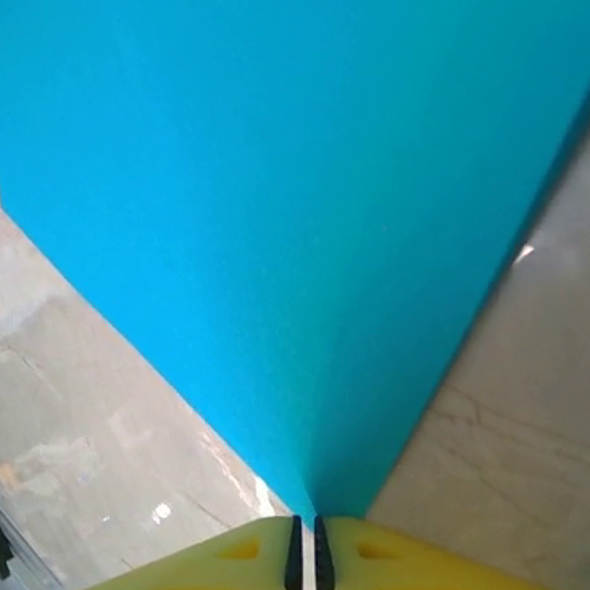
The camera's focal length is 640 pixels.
Am I, at my fingertips, closer than 4 cm to the teal-blue paper sheet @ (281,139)? nope
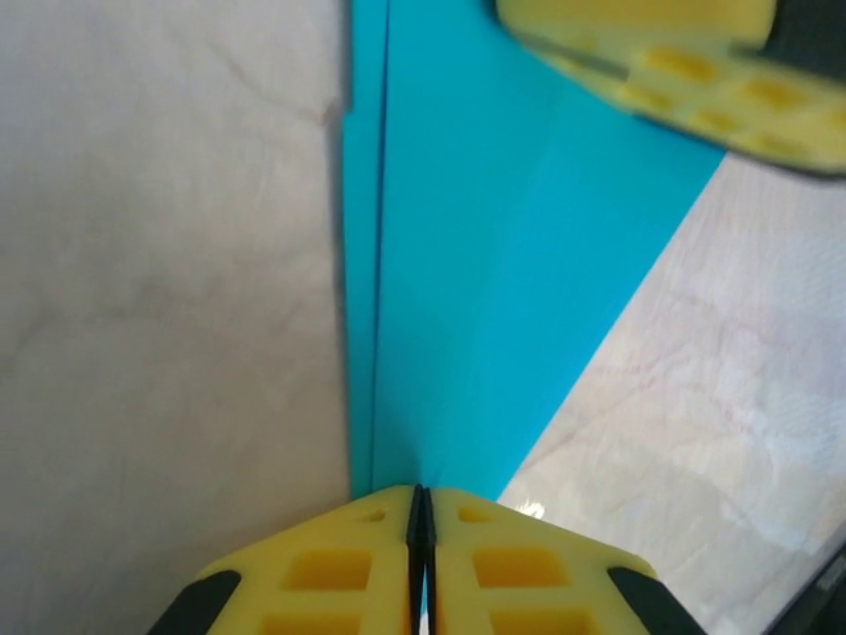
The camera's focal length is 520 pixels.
Am I, at my fingertips, closer than 4 cm to the teal paper sheet @ (533,201)? nope
